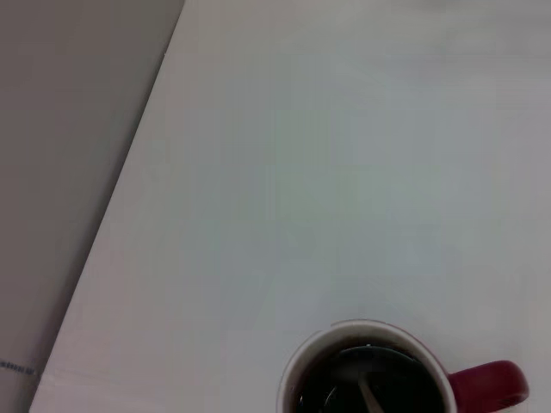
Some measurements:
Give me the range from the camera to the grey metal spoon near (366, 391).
28.9 cm

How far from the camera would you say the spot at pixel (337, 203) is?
37.8 cm

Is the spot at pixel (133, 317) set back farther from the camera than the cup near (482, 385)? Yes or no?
yes

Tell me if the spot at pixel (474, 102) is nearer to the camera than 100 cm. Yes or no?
yes

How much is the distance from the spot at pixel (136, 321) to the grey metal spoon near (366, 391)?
17.2 cm

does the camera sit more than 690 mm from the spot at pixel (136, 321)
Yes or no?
no

